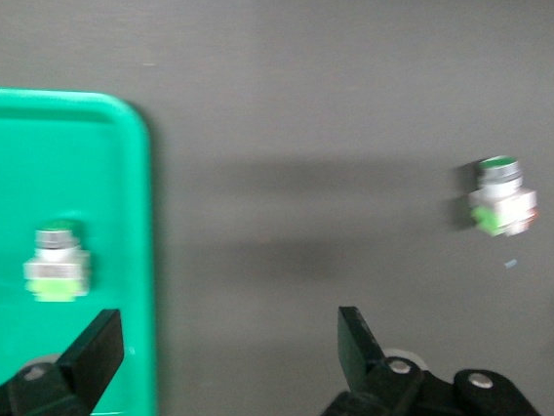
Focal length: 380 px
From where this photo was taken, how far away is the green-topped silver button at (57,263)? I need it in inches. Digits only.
11.9
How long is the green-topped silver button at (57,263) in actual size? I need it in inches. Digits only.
2.6
